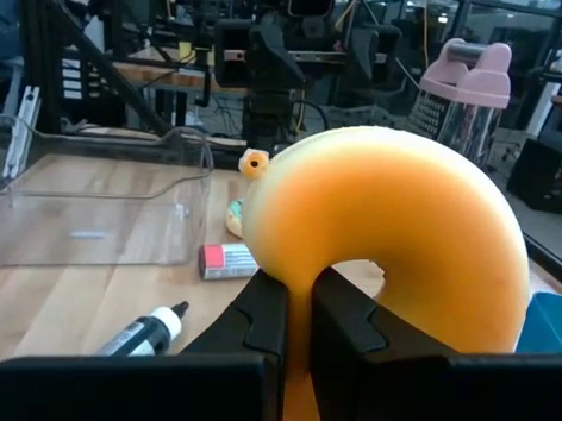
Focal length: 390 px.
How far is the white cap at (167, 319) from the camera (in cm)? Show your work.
Physical size ≈ 2.5 cm
Opposite edges: (158, 308), (178, 333)
Size in pixels = √((178 - 158)² + (333 - 308)²) = 32 px
Distance from the camera = focal length × physical size / size in pixels = 390 × 2.5 / 32 = 30.5 cm
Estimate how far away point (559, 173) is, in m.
2.932
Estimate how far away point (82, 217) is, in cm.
35.7
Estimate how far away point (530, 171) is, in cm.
315.6
